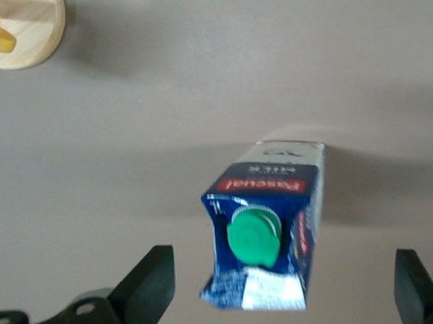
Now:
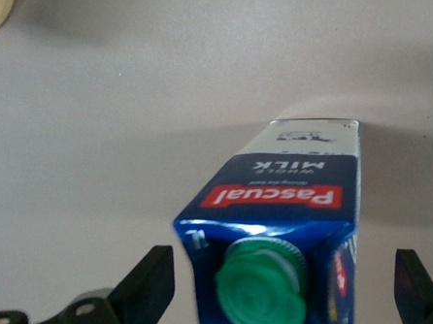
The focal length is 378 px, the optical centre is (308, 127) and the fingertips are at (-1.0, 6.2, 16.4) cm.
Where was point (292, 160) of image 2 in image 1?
[274, 166]
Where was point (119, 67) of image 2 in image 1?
[140, 95]
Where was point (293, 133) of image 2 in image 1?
[274, 150]
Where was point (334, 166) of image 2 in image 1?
[302, 171]
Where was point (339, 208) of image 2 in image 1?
[302, 192]
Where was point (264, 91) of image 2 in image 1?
[253, 119]
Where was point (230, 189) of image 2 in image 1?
[235, 181]
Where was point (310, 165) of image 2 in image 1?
[285, 169]
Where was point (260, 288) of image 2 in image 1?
[254, 234]
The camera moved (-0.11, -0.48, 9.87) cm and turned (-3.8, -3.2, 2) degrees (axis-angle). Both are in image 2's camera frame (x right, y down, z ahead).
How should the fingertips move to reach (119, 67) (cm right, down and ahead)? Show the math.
In image 1: (140, 95)
Lens distortion: small
Corrected for the turn = (140, 95) rotated by (3.8, 3.2, -2) degrees = (162, 76)
Disparity in x = 162 - 119 = 43 px
Pixels from centre = 162 - 308 = -146 px
Depth = (focal length * move right - pixels from centre * move ahead) / disparity = (378 * (-0.11) - (-146) * 9.87) / 43 = (-41.58 - (-1441.02)) / 43 = 1399.44 / 43 = 32.5 cm
Right of the camera ~ -16.4 cm
Down from the camera ~ -5.2 cm
From the fingertips = (right, down, depth) - fingertips = (-16.4, -5.2, 32.5) - (-1.0, 6.2, 16.4) = (-15.4, -11.4, 16.1) cm
Between the fingers? no
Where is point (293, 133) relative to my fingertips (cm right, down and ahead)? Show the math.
In image 1: (274, 150)
Lens distortion: small
Corrected for the turn = (274, 150) rotated by (3.8, 3.2, -2) degrees = (296, 126)
Disparity in y = 126 - 133 = -7 px, too small to triangulate
Depth by eye ~ 26.8 cm
Right of the camera = (x - centre x) * depth / focal length = (293 - 308) * 26.8 / 378 = -1.1 cm
Down from the camera = (y - centre y) * depth / focal length = (133 - 127) * 26.8 / 378 = 0.4 cm
From the fingertips = (right, down, depth) - fingertips = (-1.1, 0.4, 26.8) - (-1.0, 6.2, 16.4) = (-0.1, -5.8, 10.4) cm
Between the fingers? no
